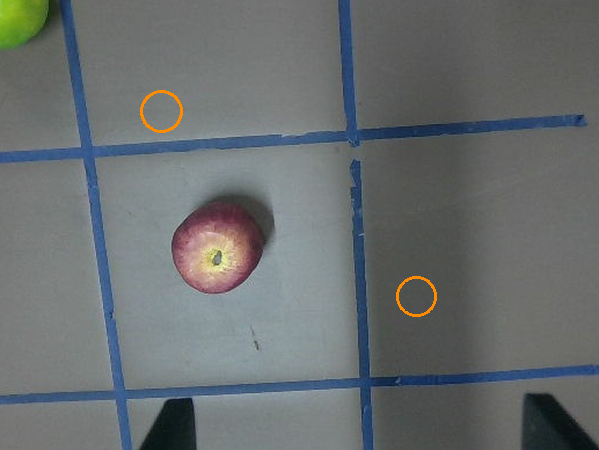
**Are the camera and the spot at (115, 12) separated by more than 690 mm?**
No.

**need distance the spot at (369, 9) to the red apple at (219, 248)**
Approx. 238 mm.

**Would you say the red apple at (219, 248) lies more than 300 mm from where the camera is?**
Yes.

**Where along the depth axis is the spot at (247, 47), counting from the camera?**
Approx. 464 mm.

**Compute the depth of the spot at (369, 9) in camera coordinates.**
Approx. 453 mm.

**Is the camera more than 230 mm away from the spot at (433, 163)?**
Yes.

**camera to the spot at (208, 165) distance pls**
Approx. 488 mm.

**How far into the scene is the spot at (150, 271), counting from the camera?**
Approx. 511 mm.

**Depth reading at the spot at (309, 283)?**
Approx. 506 mm.

